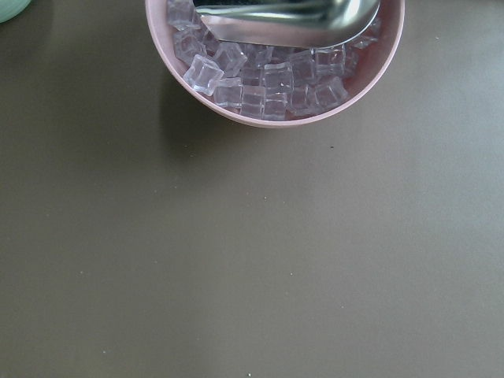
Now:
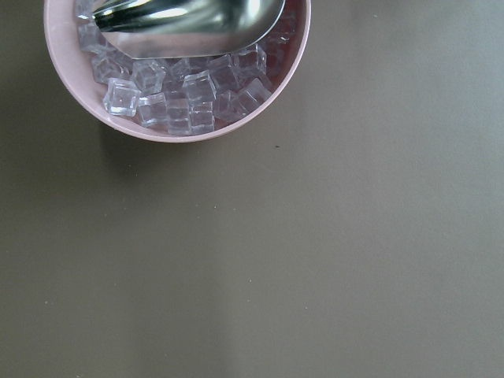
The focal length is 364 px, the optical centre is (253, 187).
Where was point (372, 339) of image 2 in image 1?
[401, 343]
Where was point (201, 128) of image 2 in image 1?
[272, 118]
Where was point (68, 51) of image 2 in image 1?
[158, 22]
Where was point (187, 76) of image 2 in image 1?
[266, 65]
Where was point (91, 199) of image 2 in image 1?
[143, 173]
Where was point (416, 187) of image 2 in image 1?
[457, 203]
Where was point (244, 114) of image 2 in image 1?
[318, 110]
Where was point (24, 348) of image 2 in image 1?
[52, 316]
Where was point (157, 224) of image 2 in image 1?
[205, 207]
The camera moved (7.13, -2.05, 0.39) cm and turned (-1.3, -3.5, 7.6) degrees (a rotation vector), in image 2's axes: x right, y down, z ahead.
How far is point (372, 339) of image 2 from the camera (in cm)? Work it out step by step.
In image 1: (401, 343)
Lens distortion: small
Without the rotation = (401, 343) rotated by (1.3, 3.5, -7.6) degrees = (446, 315)
Shift in x = 446 − 372 = 74 px
Pixels from centre = 446 − 253 = 193 px
Depth = (focal length × move right − pixels from centre × move ahead) / shift = (364 × 7.13 − 193 × 0.39) / 74 = (2595.32 − 75.27) / 74 = 2520.05 / 74 = 34.1 cm
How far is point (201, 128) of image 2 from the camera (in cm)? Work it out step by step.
In image 1: (272, 118)
Lens distortion: small
Without the rotation = (272, 118) rotated by (1.3, 3.5, -7.6) degrees = (285, 106)
Shift in x = 285 − 201 = 84 px
Pixels from centre = 285 − 253 = 32 px
Depth = (focal length × move right − pixels from centre × move ahead) / shift = (364 × 7.13 − 32 × 0.39) / 84 = (2595.32 − 12.48) / 84 = 2582.84 / 84 = 30.7 cm
